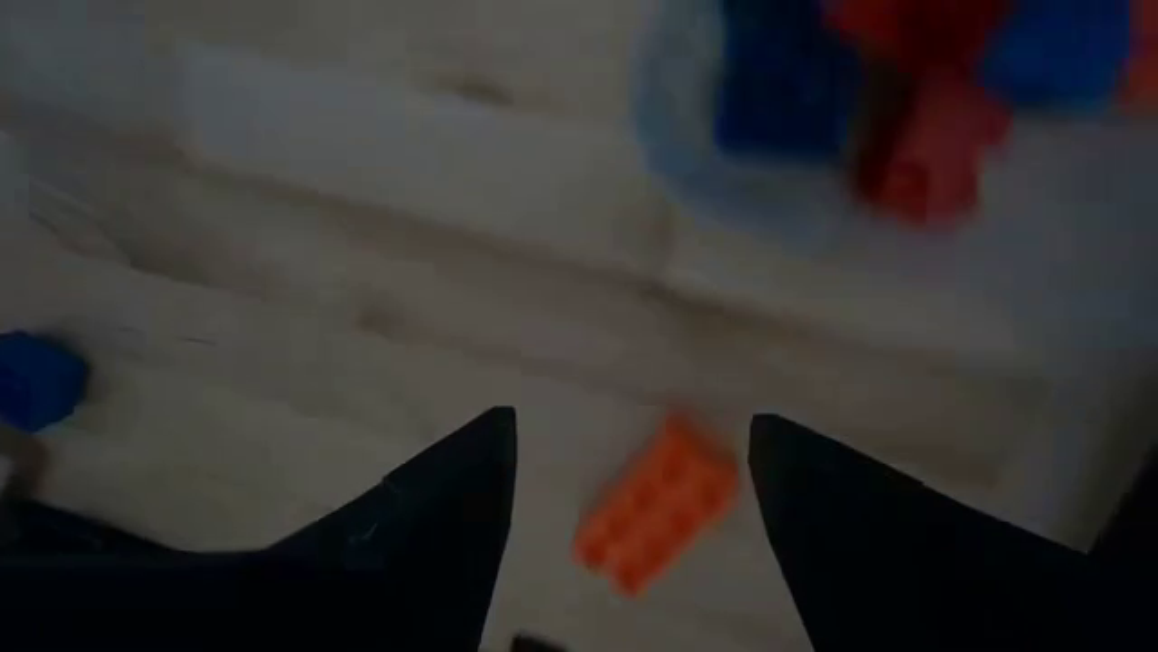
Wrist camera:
required jaw opening for the longer orange brick:
34 millimeters
the longer orange brick end-to-end length:
66 millimeters
